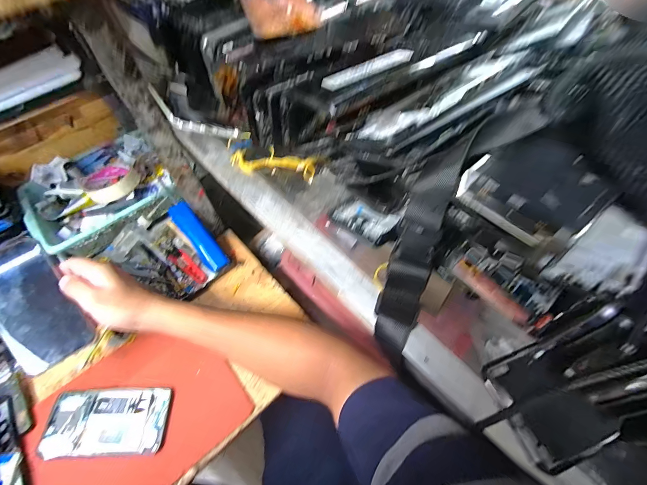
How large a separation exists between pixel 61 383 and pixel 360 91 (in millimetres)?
541

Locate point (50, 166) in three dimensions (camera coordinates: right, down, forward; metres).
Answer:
(-0.489, -0.136, 0.531)

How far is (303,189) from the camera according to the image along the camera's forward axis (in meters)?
0.311

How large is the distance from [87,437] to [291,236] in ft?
1.246

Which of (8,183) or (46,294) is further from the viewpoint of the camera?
(8,183)

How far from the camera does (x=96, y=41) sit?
0.929 ft

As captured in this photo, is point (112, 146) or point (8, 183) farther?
point (112, 146)

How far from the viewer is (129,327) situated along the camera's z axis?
34.7cm

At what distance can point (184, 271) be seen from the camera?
50.4 centimetres

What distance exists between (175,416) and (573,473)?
1.366ft

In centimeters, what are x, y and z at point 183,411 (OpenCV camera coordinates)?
(-18.7, 22.5, 39.6)

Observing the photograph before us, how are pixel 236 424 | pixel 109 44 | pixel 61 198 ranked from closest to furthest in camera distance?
pixel 109 44 < pixel 236 424 < pixel 61 198

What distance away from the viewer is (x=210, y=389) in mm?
412

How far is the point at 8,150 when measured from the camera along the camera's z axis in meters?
0.490

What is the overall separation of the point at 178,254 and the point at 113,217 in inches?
4.61

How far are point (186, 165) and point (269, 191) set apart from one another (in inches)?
7.75

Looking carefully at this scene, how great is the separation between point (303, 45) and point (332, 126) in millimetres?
104

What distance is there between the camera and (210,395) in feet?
1.339

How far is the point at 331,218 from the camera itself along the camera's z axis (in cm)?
28.5

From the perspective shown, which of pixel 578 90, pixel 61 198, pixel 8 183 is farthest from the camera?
pixel 61 198

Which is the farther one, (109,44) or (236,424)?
(236,424)

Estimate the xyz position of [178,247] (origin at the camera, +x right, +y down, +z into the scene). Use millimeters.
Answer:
(-258, 9, 527)

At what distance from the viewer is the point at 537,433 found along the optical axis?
0.628 ft
